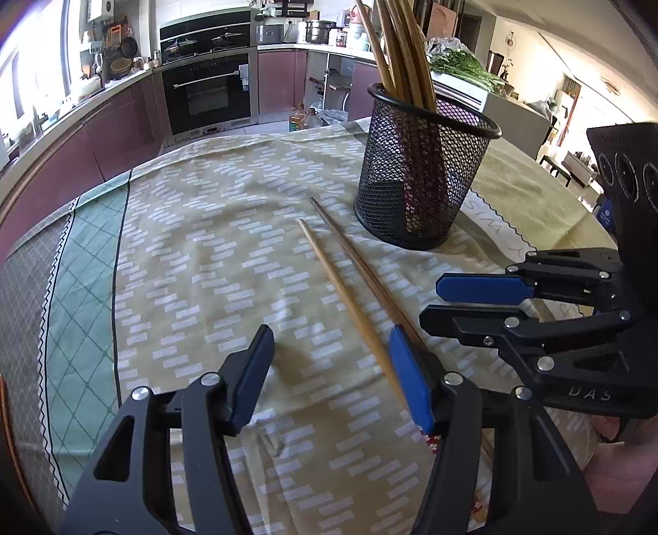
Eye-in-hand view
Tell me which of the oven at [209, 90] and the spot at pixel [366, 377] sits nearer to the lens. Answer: spot at pixel [366, 377]
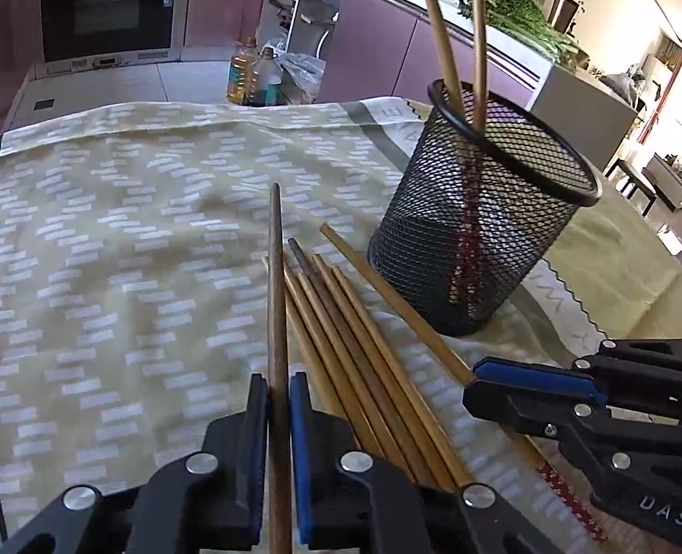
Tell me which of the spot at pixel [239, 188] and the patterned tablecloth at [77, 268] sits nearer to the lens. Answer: patterned tablecloth at [77, 268]
